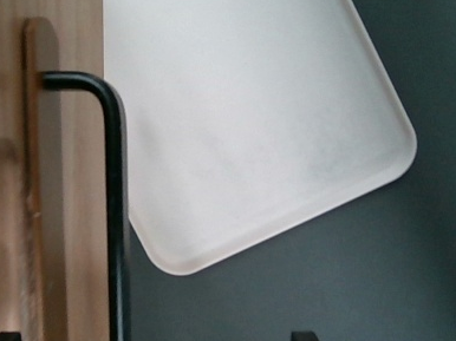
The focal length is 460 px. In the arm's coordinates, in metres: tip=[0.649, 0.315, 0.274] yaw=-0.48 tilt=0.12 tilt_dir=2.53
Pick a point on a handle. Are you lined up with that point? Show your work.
Handle: at (116, 243)
Where the gripper would land: (208, 204)
Offset right in the image: about -0.017 m
Offset up in the image: about 0.028 m (measured parallel to the ground, though from here the point appears below the landing spot)
Image right, in the arm's axes = (cos(yaw), sin(yaw)) = (cos(-0.48), sin(-0.48)) = (0.887, -0.462)
Image up, in the arm's axes = (-sin(yaw), cos(yaw)) = (0.462, 0.887)
Move = offset right * image right + offset up * image up = -0.017 * (0.887, -0.462) + 0.028 * (0.462, 0.887) = (-0.002, 0.033) m
Goal = tip + move = (0.649, 0.315) + (-0.002, 0.033) = (0.647, 0.348) m
Distance to move = sqrt((-0.002)^2 + 0.033^2) = 0.033 m
Lined up (within 0.02 m)? 0.033 >= 0.02, so no
